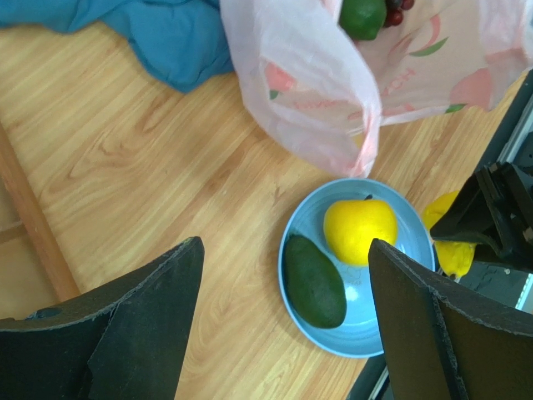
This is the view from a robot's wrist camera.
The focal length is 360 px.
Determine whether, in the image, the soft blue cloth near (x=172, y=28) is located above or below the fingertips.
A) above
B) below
A
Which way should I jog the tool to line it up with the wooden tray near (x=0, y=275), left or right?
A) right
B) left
B
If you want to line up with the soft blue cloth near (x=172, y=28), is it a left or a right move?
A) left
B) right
A
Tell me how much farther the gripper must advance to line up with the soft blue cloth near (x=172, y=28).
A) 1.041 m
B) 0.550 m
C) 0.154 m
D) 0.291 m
D
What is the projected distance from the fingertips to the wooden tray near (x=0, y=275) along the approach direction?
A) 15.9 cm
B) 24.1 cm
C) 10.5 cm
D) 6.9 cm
D
